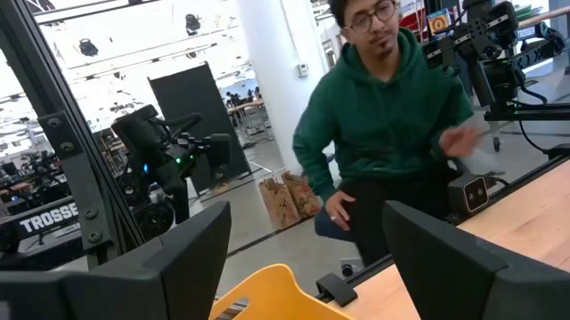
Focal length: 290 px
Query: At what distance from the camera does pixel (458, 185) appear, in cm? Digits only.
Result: 43.3
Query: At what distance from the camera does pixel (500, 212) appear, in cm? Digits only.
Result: 42.1
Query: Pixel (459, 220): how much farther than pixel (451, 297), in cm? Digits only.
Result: 36.1
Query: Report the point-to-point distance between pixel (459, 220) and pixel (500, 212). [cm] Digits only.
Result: 5.7
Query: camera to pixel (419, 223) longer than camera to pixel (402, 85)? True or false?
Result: False.
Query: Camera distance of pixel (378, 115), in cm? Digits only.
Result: 66.5
